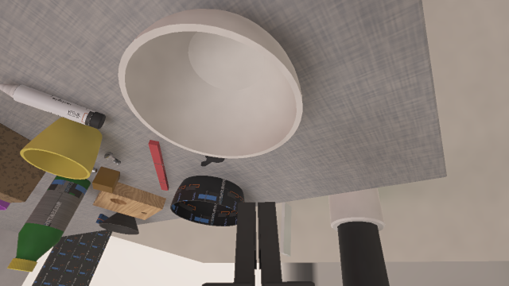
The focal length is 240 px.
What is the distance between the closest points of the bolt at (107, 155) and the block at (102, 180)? 4 centimetres.
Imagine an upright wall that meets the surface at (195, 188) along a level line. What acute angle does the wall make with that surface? 6°.
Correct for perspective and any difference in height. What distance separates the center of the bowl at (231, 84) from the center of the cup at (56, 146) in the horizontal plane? 23 centimetres.
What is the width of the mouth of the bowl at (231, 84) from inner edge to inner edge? 11 centimetres.
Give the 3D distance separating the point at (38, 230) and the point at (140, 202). 14 centimetres.
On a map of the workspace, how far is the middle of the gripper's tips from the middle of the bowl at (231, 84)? 4 centimetres.
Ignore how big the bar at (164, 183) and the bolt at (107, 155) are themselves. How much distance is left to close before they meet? 5 centimetres.
